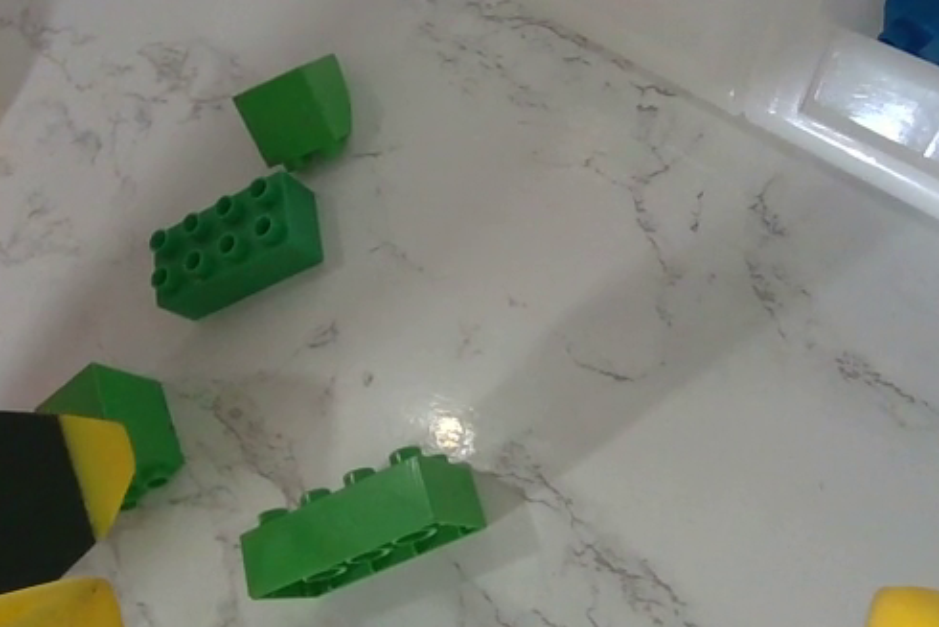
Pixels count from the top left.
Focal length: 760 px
Turned upside down by a half turn, would the image show the green brick seen at (255, 238) in its right half?
yes
Drag the green brick seen at (255, 238) horizontally toward the nearest side edge of the frame. Which of its sides is at the front, right or left?
left
